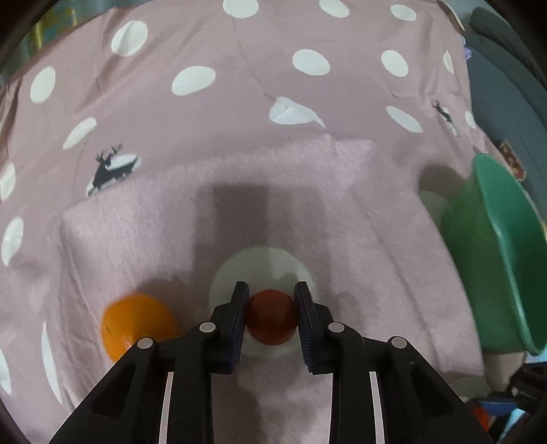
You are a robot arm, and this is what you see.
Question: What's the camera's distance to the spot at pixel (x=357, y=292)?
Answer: approximately 12.7 centimetres

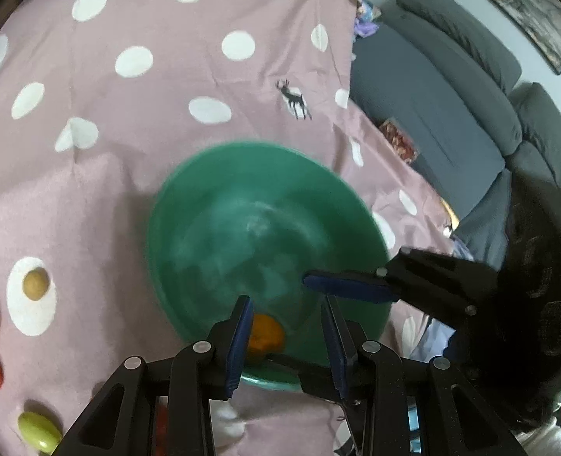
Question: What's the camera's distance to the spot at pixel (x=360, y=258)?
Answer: approximately 24.0 centimetres

